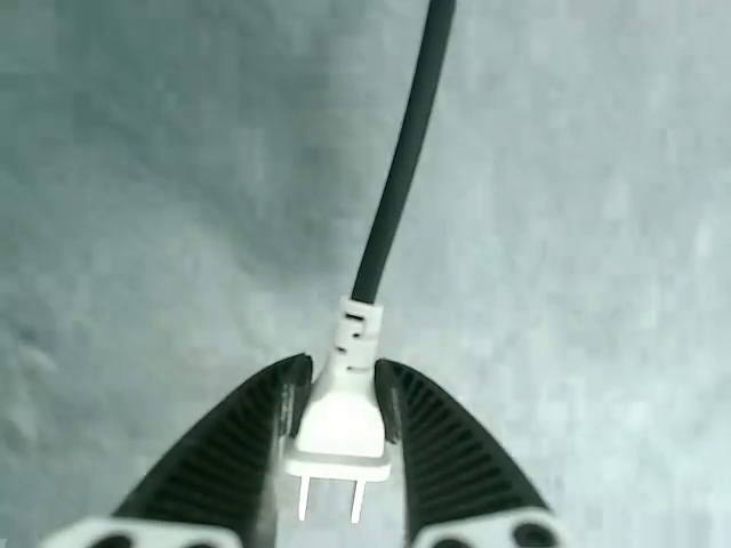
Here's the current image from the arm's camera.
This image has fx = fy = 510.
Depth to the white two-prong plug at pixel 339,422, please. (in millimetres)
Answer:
112 millimeters
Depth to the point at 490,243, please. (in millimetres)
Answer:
151 millimeters
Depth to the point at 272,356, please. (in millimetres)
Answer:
159 millimeters
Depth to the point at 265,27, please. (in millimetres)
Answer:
132 millimeters
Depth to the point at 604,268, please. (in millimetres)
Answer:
155 millimeters
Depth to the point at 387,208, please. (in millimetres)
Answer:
109 millimeters
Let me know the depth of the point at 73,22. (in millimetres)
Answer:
130 millimeters
